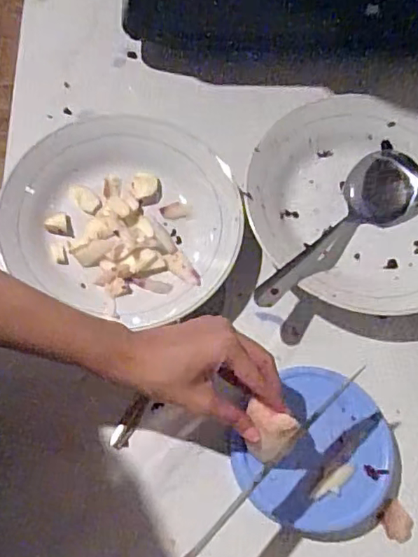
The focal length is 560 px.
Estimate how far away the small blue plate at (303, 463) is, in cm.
45.7
